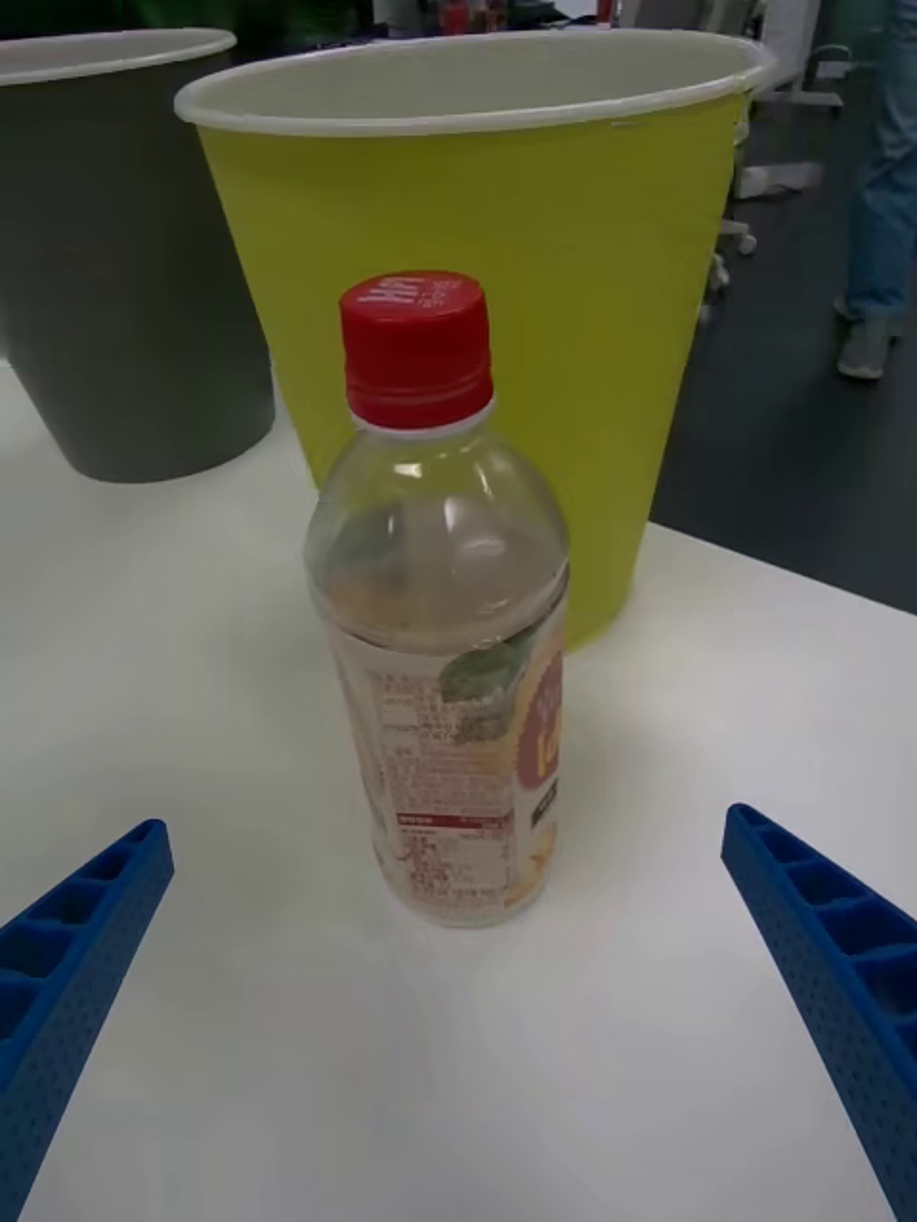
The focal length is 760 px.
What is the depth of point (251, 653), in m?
0.380
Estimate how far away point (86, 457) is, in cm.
50.2
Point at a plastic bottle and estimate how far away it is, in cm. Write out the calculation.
Position in the image: (446, 631)
Edges: (314, 598), (566, 598)
Size in the image = 566 − 314 = 252 px
Physical size ≈ 6.2 cm
Distance = focal length × physical size ÷ size in the image = 760 × 6.2 ÷ 252 = 18.7 cm
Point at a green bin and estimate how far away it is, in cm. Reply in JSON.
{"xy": [480, 231], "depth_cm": 21.5}
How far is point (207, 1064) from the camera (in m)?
0.240
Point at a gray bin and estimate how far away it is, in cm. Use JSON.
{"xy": [115, 289], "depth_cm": 41.5}
